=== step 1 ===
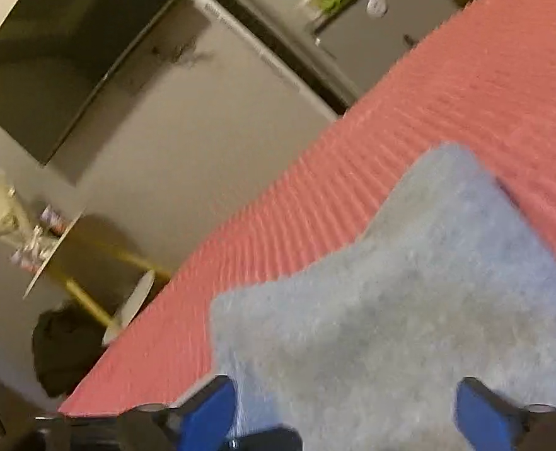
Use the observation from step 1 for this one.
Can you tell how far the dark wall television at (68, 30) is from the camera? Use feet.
5.7 feet

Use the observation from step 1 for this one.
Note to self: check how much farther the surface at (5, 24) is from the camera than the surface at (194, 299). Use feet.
3.6 feet

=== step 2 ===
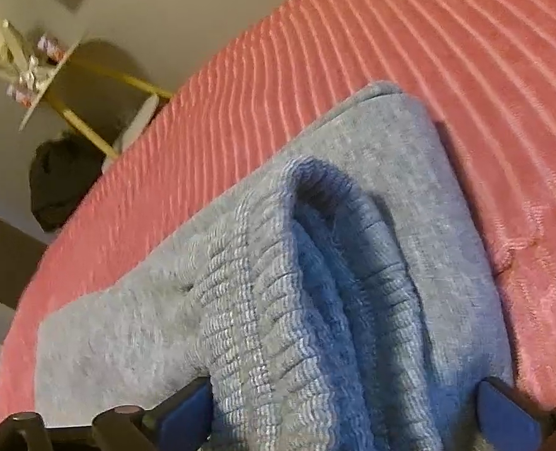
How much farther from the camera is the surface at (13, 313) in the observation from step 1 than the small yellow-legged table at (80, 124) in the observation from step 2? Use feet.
2.2 feet

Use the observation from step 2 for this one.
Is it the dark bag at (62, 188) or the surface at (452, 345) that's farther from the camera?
the dark bag at (62, 188)

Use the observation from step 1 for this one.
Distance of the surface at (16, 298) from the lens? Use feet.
7.8 feet

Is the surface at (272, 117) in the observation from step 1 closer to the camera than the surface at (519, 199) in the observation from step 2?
nope

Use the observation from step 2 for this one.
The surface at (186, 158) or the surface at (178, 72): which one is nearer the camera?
the surface at (186, 158)

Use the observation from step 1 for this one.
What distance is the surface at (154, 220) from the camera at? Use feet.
7.2 feet

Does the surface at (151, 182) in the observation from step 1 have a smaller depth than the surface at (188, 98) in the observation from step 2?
nope

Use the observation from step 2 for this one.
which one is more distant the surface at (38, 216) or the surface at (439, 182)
the surface at (38, 216)

